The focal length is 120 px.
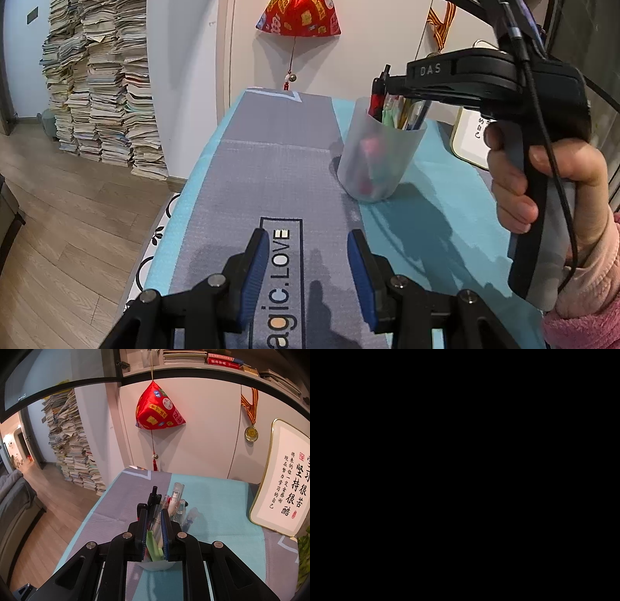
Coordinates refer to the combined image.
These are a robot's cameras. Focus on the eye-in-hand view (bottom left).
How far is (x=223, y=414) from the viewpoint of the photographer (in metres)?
0.350

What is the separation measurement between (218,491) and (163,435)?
13.63 inches

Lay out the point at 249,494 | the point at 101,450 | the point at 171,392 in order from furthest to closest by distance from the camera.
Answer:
the point at 101,450 > the point at 171,392 > the point at 249,494

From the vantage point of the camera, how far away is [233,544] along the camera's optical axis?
0.174 m

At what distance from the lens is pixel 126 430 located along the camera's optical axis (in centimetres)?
54.9

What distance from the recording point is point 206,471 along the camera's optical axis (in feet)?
1.798

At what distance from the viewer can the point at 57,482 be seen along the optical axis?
135.5 centimetres

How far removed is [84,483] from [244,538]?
1.354 meters

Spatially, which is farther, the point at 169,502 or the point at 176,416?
the point at 176,416

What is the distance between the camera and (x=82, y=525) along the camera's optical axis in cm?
24.3

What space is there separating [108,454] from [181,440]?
1.274ft

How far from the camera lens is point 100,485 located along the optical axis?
994 millimetres

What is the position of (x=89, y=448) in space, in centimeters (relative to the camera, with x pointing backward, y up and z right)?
(-77.7, 24.8, -48.3)

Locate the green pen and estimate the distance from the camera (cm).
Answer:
(154, 546), 10.8 cm

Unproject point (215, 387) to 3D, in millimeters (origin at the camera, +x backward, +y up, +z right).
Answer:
(-293, 344, 228)

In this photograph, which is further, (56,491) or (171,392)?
(56,491)

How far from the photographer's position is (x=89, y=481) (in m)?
1.071

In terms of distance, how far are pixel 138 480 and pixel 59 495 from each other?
1378mm
